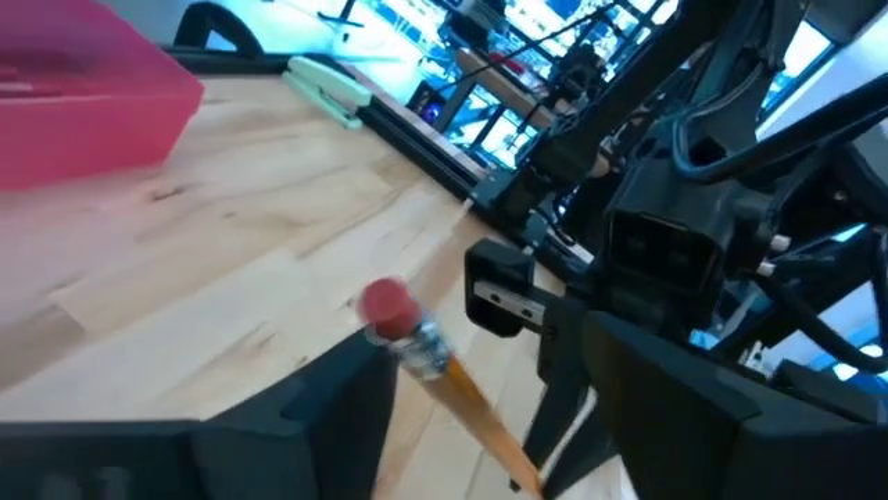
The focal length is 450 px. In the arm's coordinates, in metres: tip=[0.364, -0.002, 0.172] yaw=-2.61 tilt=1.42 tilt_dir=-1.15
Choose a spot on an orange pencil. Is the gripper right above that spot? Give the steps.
Orange pencil: pixel (403, 331)
Going straight down, the gripper lands: below the image
Gap right in the image ≈ -0.029 m
Gap up in the image ≈ -0.027 m (measured in the arm's xy plane; from this camera angle, the point appears above the landing spot)
Image right, in the arm's axes = (cos(yaw), sin(yaw)) = (cos(-2.61), sin(-2.61)) = (-0.862, -0.507)
Image up, in the arm's axes = (-sin(yaw), cos(yaw)) = (0.507, -0.862)
Move = gap right * image right + gap up * image up = -0.029 * (-0.862, -0.507) + (-0.027) * (0.507, -0.862) = (0.011, 0.038) m
Goal = tip + move = (0.364, -0.002) + (0.011, 0.038) = (0.375, 0.036) m
Distance to move = sqrt(0.011^2 + 0.038^2) = 0.040 m
Lined up (within 0.02 m)? 0.040 >= 0.02, so no
